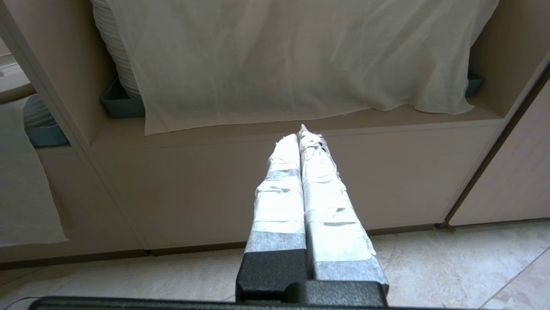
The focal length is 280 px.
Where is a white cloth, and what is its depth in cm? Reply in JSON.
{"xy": [241, 61], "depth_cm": 50.5}
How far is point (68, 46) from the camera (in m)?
0.453
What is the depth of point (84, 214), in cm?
60.8
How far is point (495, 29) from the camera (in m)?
0.533
